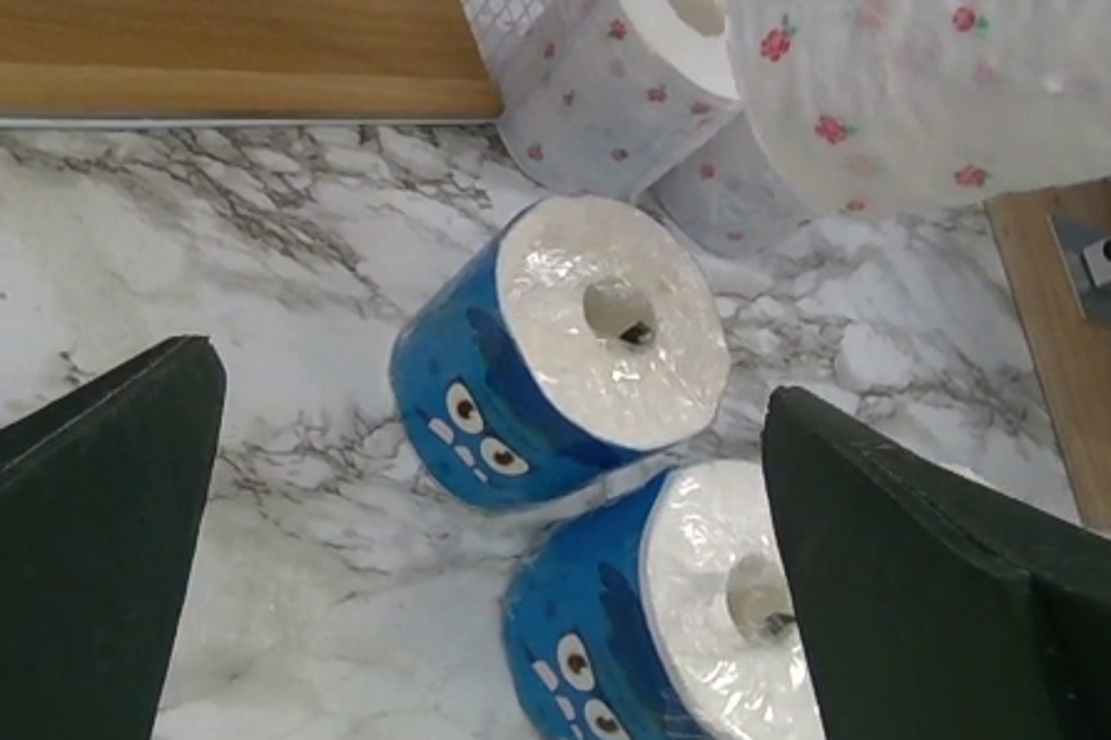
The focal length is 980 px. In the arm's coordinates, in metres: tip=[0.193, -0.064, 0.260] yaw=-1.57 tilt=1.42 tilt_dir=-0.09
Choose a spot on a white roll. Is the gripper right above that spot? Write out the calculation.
White roll: pixel (995, 6)
Where the gripper would land: (131, 658)
Error right in the image ≈ 0.120 m
Error up in the image ≈ 0.120 m
Image right, in the arm's axes = (cos(yaw), sin(yaw)) = (cos(-1.57), sin(-1.57)) = (0.001, -1.000)
Image up, in the arm's axes = (-sin(yaw), cos(yaw)) = (1.000, 0.001)
Move = error right * image right + error up * image up = 0.120 * (0.001, -1.000) + 0.120 * (1.000, 0.001) = (0.120, -0.120) m
Goal = tip + move = (0.193, -0.064) + (0.120, -0.120) = (0.313, -0.184) m
Distance to move = sqrt(0.120^2 + (-0.120)^2) = 0.170 m
Lined up (within 0.02 m)? 0.170 >= 0.02, so no
